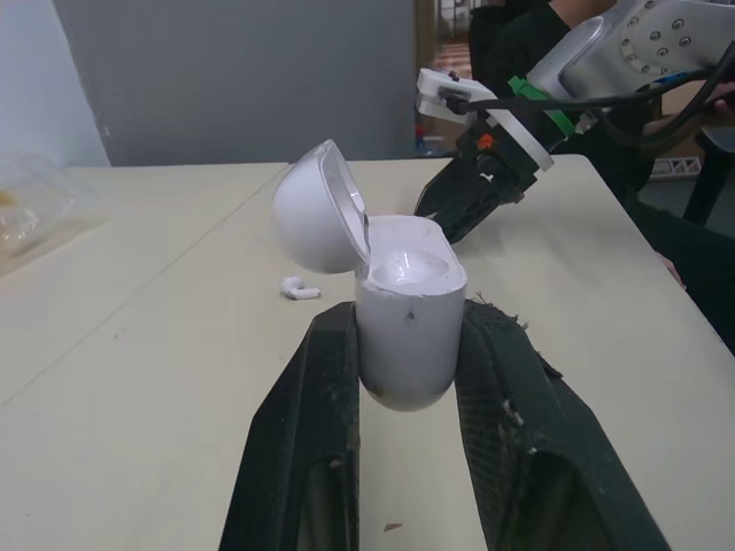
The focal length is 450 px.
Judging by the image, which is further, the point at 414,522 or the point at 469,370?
the point at 414,522

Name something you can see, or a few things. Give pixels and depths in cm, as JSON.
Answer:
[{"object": "open earbud case", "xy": [408, 309], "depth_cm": 7.6}]

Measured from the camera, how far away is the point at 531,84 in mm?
311

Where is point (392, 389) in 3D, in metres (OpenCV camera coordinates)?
(0.004, 0.021, 0.084)

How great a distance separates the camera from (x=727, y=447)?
191 mm

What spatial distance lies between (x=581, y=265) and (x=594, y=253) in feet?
0.082

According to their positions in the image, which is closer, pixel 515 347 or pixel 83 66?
pixel 515 347

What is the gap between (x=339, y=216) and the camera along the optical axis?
79mm

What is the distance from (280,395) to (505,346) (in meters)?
0.037

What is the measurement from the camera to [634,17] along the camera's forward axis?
261 mm

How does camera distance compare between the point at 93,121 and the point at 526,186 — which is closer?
the point at 526,186

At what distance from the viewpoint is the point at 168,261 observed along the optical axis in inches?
15.48

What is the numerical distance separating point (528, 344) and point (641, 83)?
28.1cm

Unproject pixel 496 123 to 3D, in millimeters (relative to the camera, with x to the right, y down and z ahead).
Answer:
(88, -104, 305)

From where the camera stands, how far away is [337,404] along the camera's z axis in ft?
0.212

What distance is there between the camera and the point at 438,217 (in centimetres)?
33.6

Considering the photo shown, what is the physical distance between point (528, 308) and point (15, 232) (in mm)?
463

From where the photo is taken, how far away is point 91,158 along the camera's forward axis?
76.3 cm
